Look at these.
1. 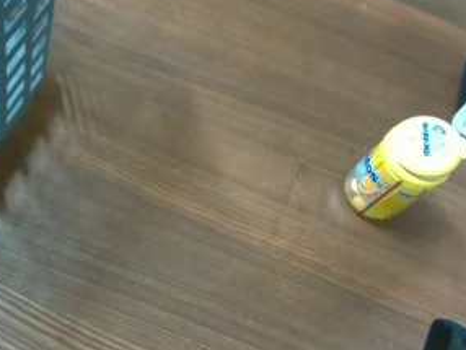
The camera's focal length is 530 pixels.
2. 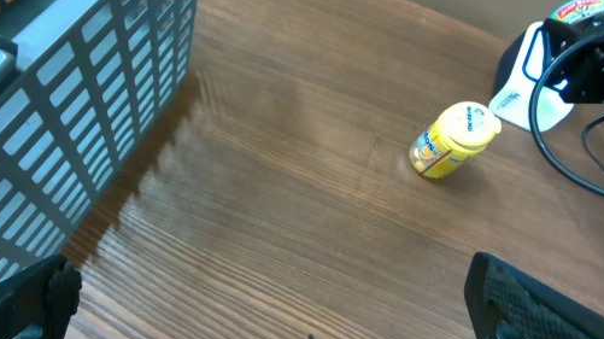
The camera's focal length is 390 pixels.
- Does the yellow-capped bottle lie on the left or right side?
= right
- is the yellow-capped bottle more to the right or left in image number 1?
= right
